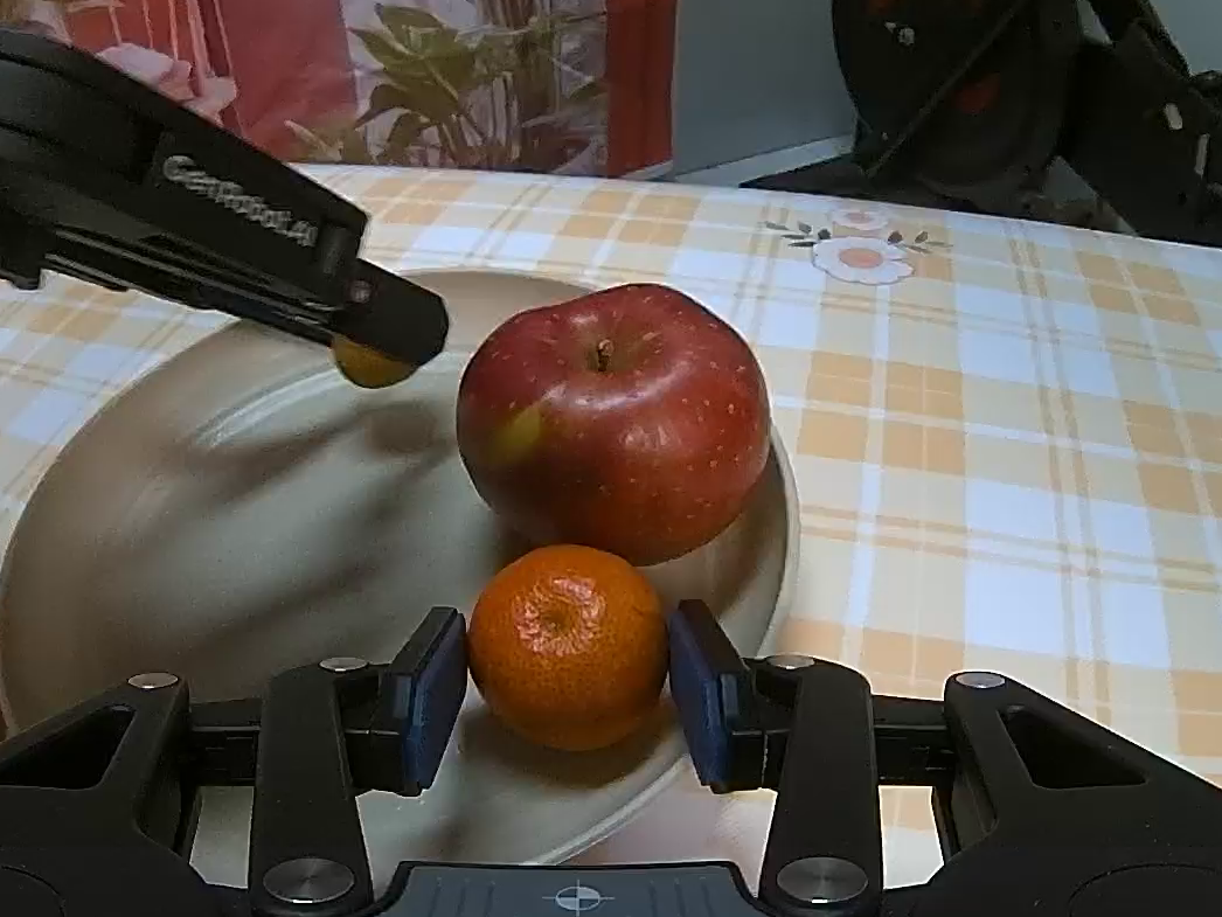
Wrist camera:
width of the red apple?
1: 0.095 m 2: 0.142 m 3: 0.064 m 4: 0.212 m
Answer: 3: 0.064 m
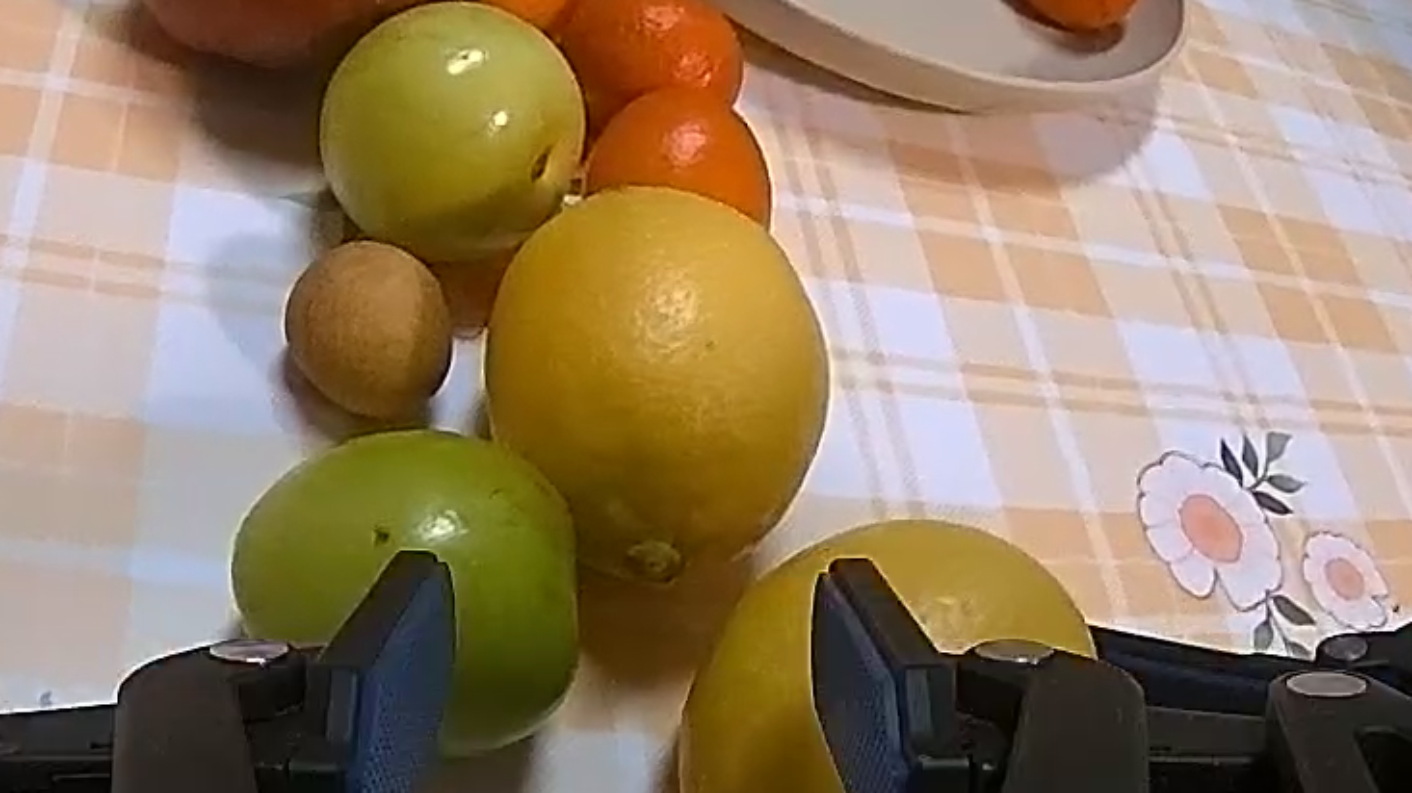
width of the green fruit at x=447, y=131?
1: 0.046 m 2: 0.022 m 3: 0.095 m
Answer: 1: 0.046 m
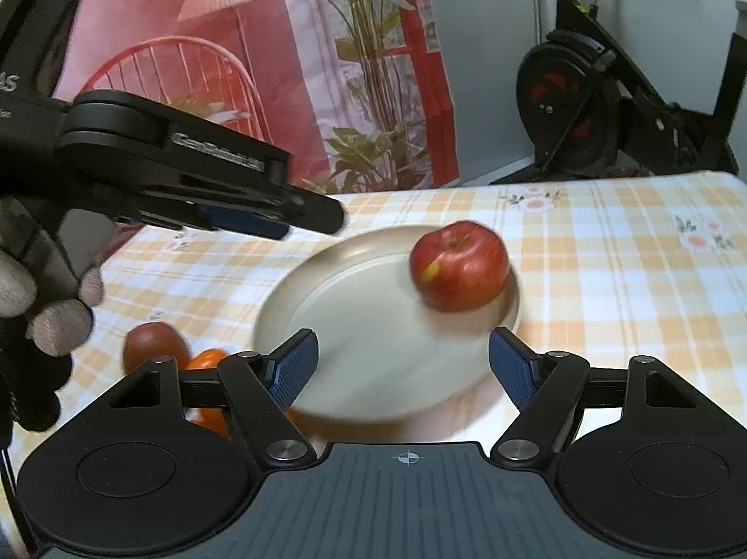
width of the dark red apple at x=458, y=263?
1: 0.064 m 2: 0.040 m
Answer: 1: 0.064 m
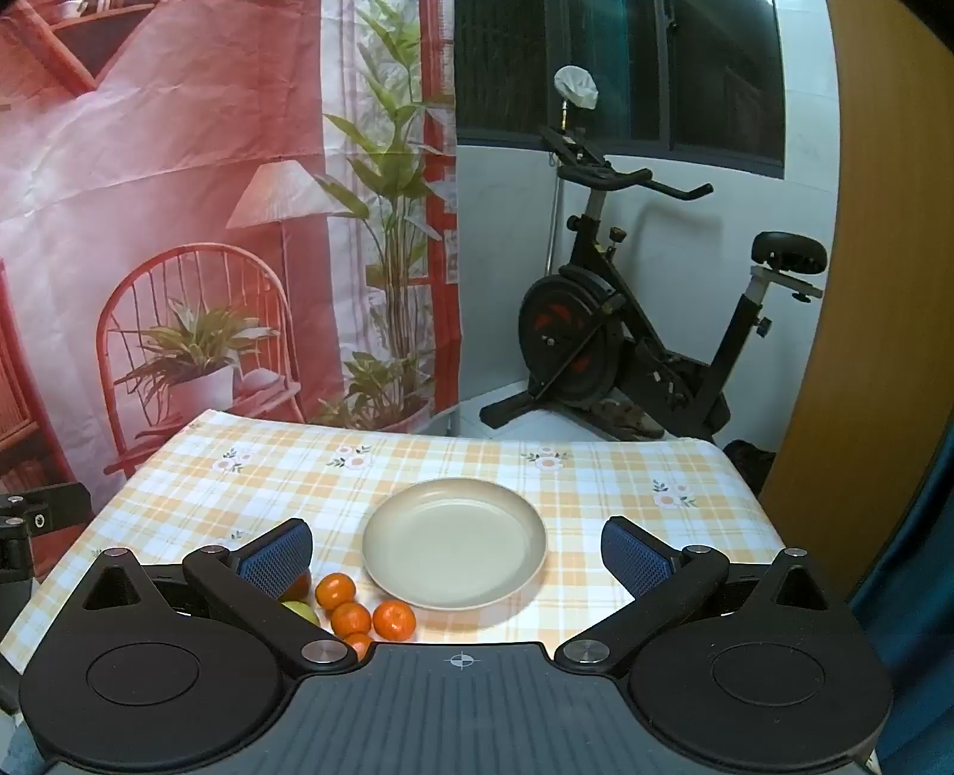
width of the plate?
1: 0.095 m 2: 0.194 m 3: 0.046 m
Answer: 2: 0.194 m
